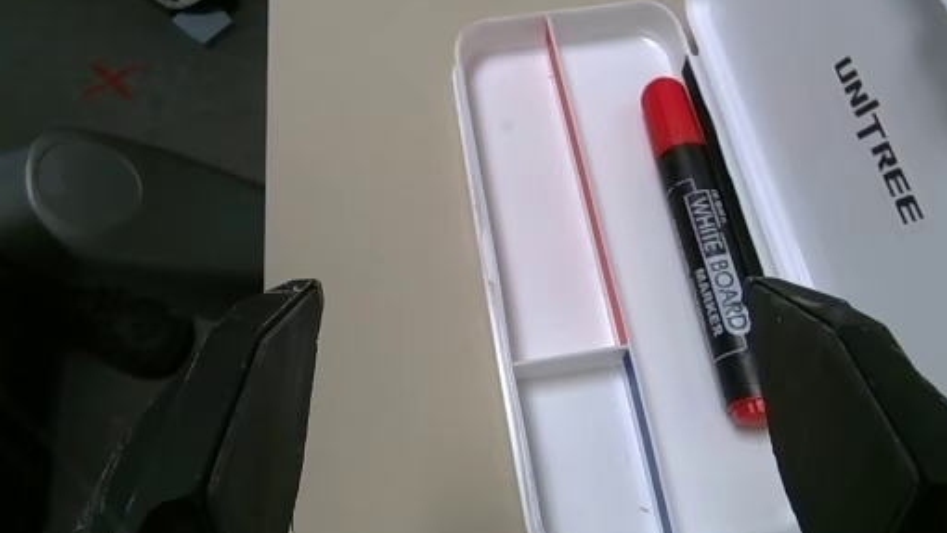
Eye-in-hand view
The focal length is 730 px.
- the red-capped black marker width (real): 1.6 cm
